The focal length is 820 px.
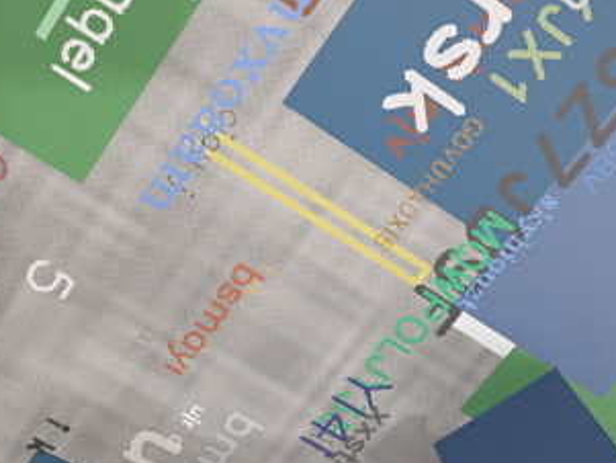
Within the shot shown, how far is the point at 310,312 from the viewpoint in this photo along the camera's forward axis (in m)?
0.17

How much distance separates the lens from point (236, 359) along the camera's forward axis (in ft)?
0.56

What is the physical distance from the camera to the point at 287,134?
153mm

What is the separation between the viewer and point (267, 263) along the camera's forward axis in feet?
0.53

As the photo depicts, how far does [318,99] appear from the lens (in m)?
0.15

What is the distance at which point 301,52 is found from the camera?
0.15 m
